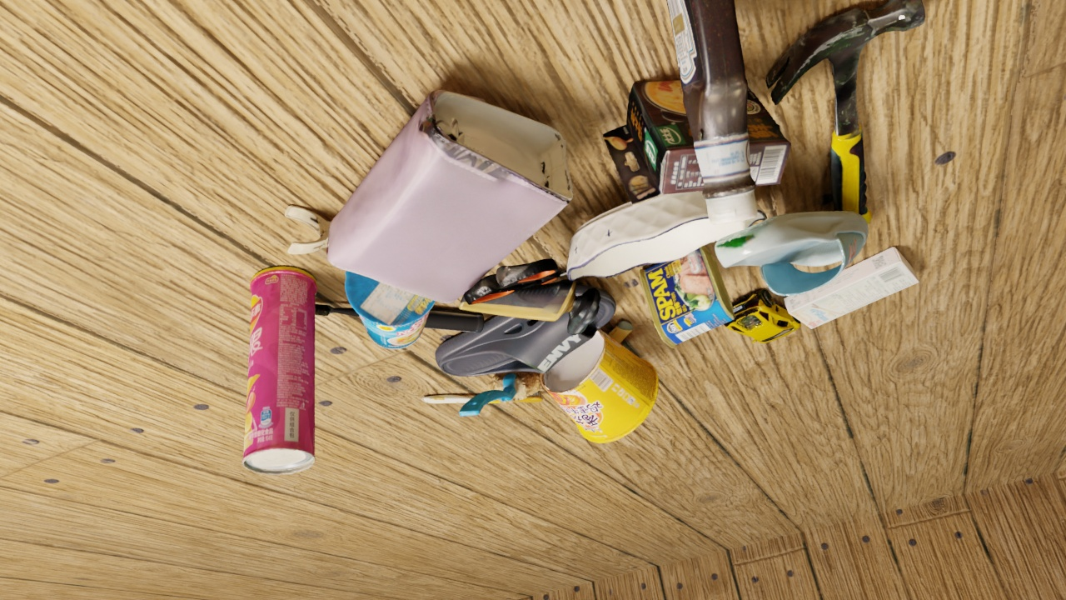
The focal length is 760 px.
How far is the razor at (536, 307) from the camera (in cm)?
89.8
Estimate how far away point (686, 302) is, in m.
0.878
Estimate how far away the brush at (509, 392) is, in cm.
101.2
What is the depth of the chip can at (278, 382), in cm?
80.1
